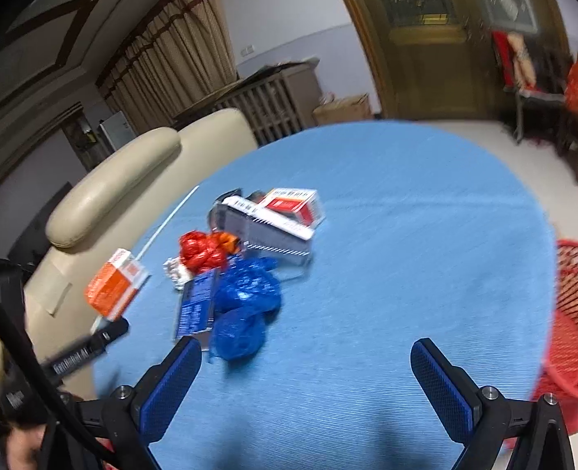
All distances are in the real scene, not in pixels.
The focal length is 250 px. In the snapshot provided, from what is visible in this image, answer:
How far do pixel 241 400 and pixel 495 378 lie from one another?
222 millimetres

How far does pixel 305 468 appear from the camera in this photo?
0.420 ft

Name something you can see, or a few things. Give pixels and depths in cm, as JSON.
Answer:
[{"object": "blue counter", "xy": [403, 229], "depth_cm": 28.0}, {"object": "red-and-white box", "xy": [292, 204], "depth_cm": 32.1}]

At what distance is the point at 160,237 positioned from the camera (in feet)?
1.870

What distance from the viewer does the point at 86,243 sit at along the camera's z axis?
1.701 feet

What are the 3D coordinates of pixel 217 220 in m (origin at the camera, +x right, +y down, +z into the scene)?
(-0.084, -0.019, 0.289)

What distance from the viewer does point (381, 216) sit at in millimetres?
313

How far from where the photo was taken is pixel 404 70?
1868 millimetres

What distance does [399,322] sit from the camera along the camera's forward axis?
197mm

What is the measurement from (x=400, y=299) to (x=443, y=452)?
144 millimetres

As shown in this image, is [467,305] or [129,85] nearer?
[467,305]

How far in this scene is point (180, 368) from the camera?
81 mm

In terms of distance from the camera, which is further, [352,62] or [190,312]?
[352,62]

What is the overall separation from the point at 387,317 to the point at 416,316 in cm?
2.7

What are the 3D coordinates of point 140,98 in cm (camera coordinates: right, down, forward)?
(-232.4, -219.5, 302.7)

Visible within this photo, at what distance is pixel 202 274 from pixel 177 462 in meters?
0.217

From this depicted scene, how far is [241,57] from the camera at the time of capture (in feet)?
7.607

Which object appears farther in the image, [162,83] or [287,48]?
[162,83]
